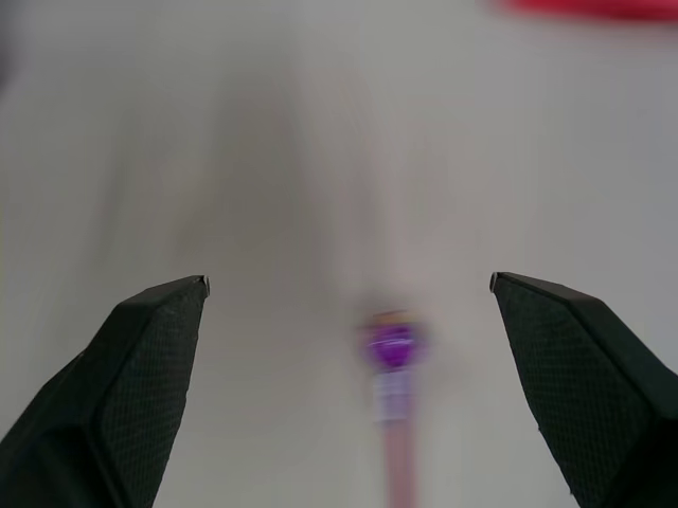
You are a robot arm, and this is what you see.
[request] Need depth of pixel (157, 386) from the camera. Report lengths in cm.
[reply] roughly 7.2 centimetres
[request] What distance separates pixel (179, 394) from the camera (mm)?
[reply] roughly 83 millimetres
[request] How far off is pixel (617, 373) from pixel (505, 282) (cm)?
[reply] roughly 3.8 centimetres
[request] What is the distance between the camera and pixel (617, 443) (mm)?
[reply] roughly 61 millimetres
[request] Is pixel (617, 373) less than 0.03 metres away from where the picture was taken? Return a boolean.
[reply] false
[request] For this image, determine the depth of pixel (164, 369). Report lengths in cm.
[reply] roughly 7.5 centimetres
